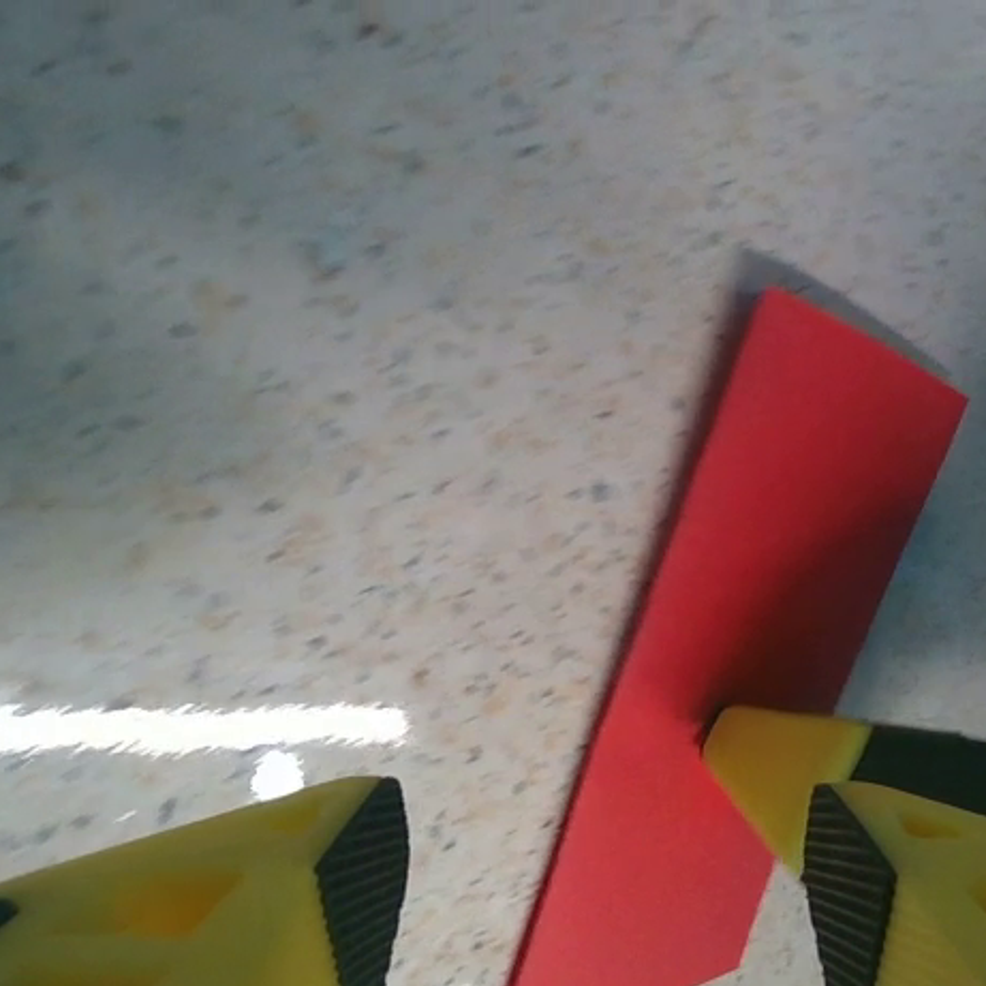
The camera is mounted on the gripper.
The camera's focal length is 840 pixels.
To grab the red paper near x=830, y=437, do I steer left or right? right
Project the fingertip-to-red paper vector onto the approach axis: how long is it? 0.130 metres
